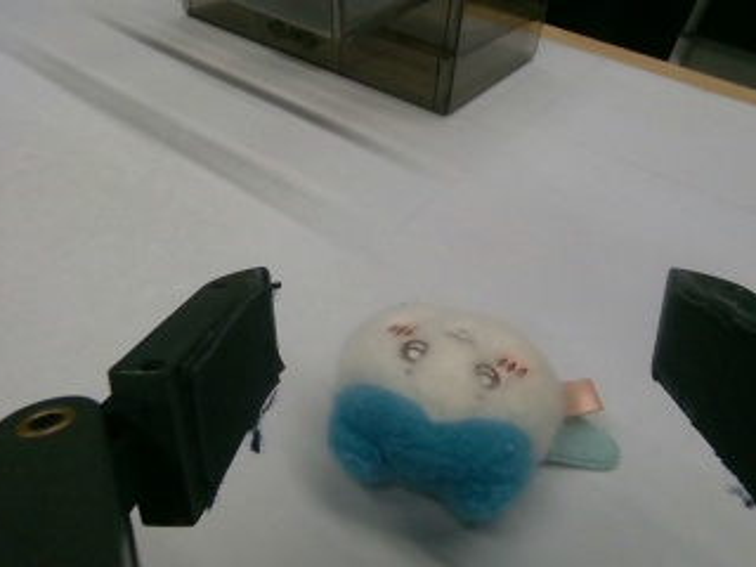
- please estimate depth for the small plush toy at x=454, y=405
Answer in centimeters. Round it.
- Approximately 14cm
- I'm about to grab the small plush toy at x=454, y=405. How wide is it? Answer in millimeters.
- Approximately 52mm
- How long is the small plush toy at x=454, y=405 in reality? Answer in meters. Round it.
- Approximately 0.09m
